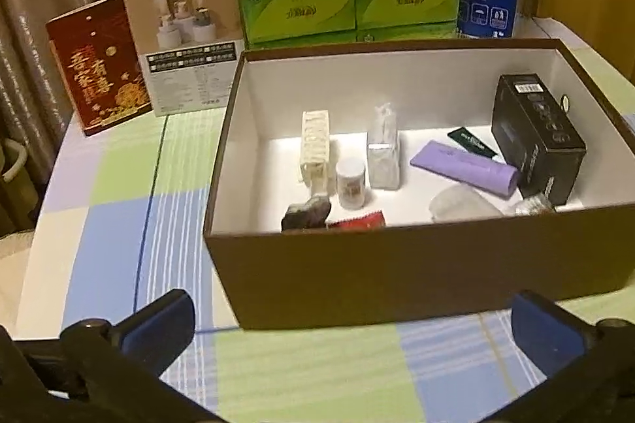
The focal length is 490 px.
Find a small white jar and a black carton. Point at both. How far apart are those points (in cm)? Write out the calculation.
Small white jar: at (351, 183), depth: about 44.5 cm
Black carton: at (540, 134), depth: about 42.3 cm
Gap in the image plane: about 18.0 cm
Depth gap = 44.5 - 42.3 = 2.2 cm
Distance = sqrt(gap in the image plane^2 + depth gap^2) = sqrt(18.0^2 + 2.2^2) = 18.1 cm
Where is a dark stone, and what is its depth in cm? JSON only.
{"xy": [305, 215], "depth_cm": 40.2}
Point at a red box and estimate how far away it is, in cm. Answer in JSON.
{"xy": [98, 65], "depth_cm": 51.6}
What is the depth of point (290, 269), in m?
0.321
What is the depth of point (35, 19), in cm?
125.7
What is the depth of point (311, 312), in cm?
36.0
